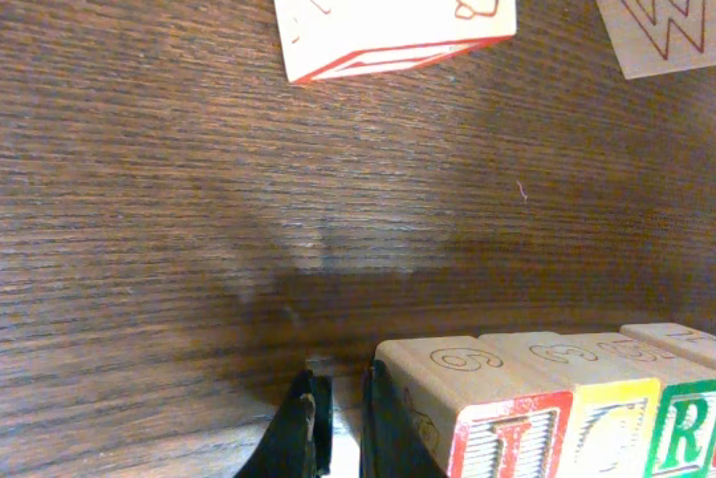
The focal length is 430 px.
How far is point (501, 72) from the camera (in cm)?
10.3
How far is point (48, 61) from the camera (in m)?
0.069
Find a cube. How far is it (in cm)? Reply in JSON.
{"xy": [348, 37], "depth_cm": 5.7}
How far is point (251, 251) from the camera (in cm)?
8.7
